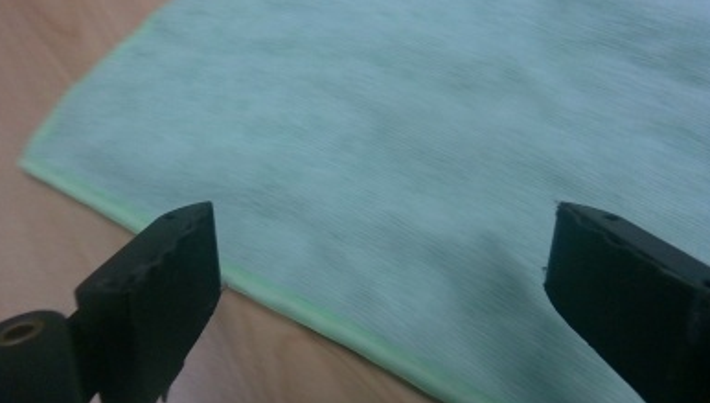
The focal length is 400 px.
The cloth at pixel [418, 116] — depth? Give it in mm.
Depth: 147 mm.
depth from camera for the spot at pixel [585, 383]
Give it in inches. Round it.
4 in from the camera.
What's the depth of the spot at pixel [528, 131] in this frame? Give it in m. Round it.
The camera is 0.14 m from the spot at pixel [528, 131].
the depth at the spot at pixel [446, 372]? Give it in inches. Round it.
That's 4 in.
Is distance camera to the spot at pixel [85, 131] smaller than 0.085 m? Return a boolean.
false
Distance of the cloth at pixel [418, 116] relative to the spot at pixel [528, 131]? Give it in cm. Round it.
Looks like 4 cm.
